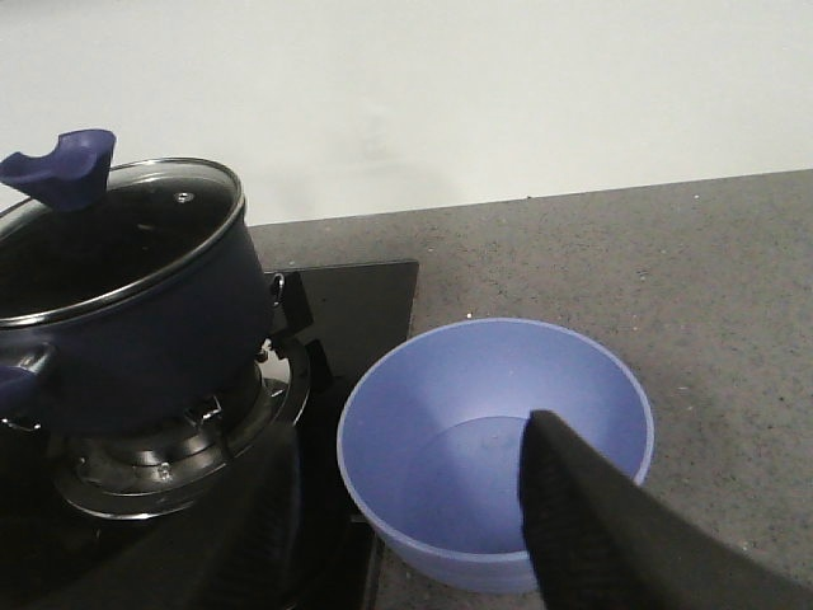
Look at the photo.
To line the pot at pixel [136, 301] up with the gripper, the robot's other arm would have to move it in this image to the right.
In image terms, the vertical direction the blue bowl at pixel [433, 420] must move to reach the pot at pixel [136, 301] is up.
If the robot picked up the pot at pixel [136, 301], it would carry it to the blue bowl at pixel [433, 420] by moving it to the right in the frame.
